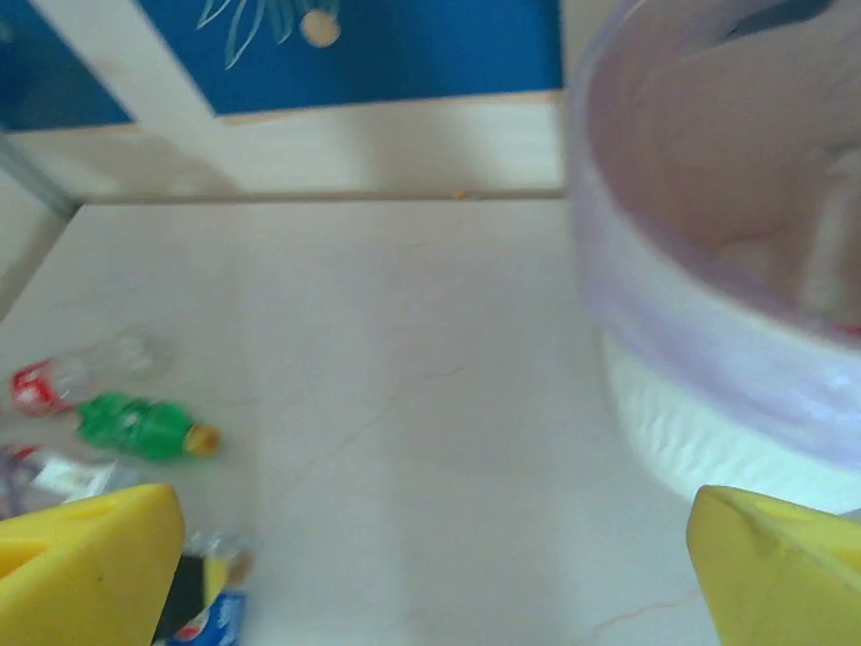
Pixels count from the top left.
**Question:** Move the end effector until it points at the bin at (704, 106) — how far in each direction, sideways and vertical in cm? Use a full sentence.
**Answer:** In the wrist camera view, aligning the jaws with the bin at (704, 106) takes a move of 17.5 cm right and 4.5 cm up.

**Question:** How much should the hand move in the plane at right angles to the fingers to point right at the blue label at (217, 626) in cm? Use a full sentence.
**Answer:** To point right at the blue label at (217, 626), I need to shift 16.9 cm left and 32.6 cm down.

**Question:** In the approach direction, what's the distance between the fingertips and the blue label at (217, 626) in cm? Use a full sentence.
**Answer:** The gripper's remaining advance to be level with the blue label at (217, 626) is 19.0 cm.

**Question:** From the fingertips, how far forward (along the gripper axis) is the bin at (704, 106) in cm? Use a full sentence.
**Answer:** Along the gripper's pointing direction, the bin at (704, 106) lies ahead of the fingertips by 30.0 cm.

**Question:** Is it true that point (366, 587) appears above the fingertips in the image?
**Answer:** No.

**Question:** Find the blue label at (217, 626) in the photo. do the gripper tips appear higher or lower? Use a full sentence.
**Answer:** The gripper tips are higher in the photo.

